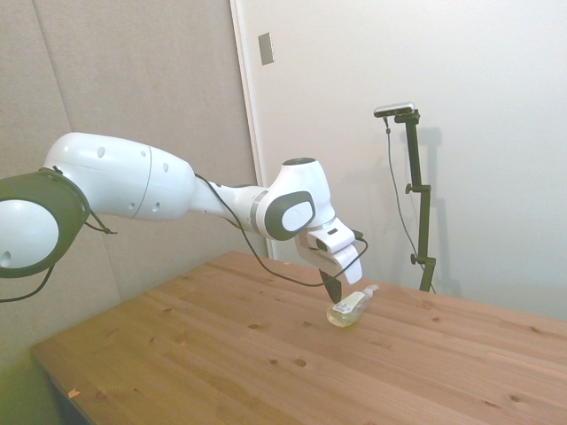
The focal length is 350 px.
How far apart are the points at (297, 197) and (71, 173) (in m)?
0.348
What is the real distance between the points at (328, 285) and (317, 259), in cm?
7.3
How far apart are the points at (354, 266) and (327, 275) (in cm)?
11.0
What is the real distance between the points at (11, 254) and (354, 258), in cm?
52.7
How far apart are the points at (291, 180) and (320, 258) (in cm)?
20.1
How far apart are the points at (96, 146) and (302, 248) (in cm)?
49.7
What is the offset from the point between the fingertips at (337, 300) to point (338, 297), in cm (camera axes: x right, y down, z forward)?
0.2, -1.1, -1.3
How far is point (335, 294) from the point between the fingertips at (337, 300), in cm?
3.2
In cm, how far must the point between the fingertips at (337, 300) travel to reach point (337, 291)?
3.5
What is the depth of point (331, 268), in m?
0.718
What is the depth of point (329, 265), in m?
0.722
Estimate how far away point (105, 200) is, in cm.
44.3
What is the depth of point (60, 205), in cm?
36.8
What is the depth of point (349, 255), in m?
0.669
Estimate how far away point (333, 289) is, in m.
0.775
